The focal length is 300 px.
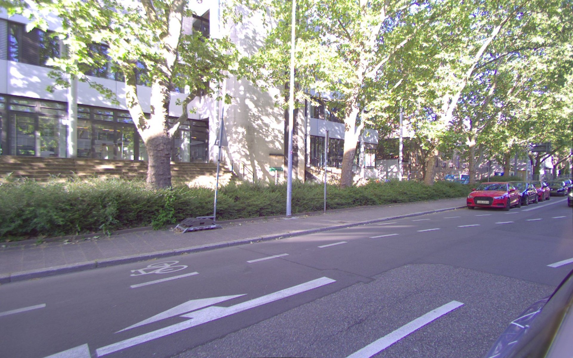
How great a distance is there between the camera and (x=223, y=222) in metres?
9.03

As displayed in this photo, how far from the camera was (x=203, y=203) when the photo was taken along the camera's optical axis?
352 inches

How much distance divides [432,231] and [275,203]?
5.13 m

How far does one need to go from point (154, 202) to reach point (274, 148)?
1323 centimetres

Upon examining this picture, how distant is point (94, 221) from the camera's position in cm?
700

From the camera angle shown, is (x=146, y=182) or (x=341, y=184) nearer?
(x=146, y=182)

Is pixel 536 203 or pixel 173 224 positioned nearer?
pixel 173 224

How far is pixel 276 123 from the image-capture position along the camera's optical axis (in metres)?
20.6

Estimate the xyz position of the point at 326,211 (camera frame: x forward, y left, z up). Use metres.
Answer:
(11.94, -1.76, -1.40)

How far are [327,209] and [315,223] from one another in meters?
2.76

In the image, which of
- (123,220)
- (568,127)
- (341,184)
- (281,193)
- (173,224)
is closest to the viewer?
(123,220)

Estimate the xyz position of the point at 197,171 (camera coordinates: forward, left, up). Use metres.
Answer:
(16.74, 4.83, 0.24)

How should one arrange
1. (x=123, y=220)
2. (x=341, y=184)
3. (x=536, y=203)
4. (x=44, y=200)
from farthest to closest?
(x=536, y=203), (x=341, y=184), (x=123, y=220), (x=44, y=200)

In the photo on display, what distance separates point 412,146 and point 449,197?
2458 cm

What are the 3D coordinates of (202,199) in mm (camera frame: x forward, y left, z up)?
(9099, 2463, -710)

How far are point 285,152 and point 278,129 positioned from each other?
1.62m

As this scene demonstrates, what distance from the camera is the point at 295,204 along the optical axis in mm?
11452

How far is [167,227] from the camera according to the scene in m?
7.92

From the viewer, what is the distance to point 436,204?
15.9 metres

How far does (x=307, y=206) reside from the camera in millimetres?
11476

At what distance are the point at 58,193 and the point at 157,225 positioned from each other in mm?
2253

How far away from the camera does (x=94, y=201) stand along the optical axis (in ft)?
22.9

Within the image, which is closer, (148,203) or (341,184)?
(148,203)
